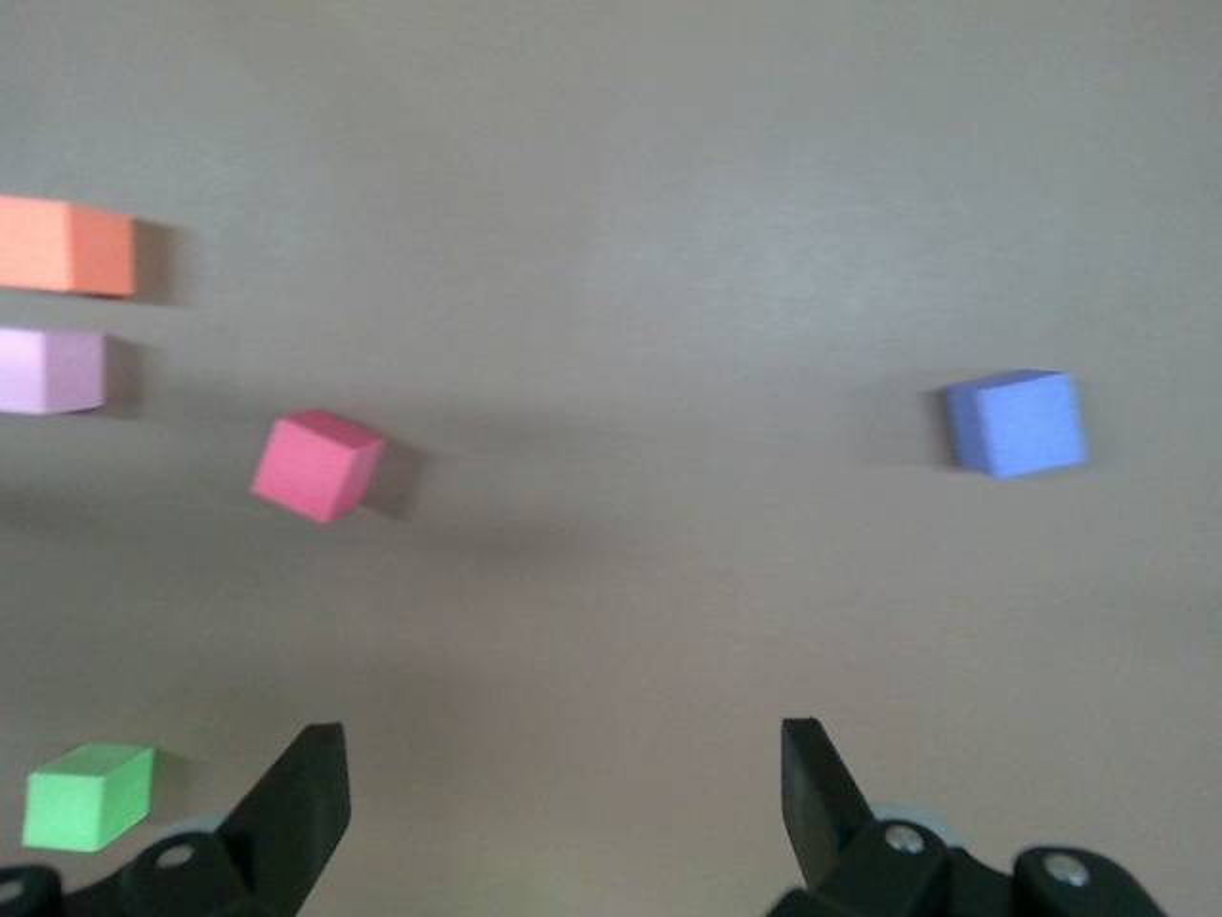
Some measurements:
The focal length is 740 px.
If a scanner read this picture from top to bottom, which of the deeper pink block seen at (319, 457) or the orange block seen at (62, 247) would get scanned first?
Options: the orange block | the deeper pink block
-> the orange block
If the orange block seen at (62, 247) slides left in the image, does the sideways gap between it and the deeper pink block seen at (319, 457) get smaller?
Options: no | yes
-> no
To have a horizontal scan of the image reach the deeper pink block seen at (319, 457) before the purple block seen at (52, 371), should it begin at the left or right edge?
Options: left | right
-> right
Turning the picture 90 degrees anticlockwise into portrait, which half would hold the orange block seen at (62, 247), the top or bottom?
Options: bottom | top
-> bottom
